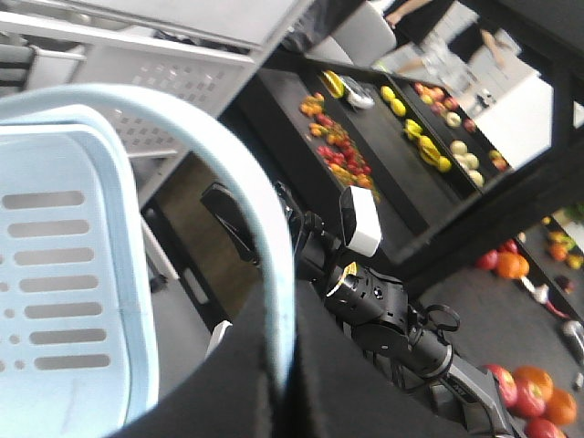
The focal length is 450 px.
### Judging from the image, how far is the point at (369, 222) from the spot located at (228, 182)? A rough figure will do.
349mm

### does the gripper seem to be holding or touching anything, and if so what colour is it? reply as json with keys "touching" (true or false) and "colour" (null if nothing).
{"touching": true, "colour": "pale blue"}

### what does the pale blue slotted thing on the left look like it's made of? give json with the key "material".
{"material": "plastic"}

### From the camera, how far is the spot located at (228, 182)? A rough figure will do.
96mm

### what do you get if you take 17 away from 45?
28

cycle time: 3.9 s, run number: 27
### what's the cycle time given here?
3.9 s

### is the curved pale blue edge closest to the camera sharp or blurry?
it's blurry and out of focus.

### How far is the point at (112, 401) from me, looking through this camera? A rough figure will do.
269mm

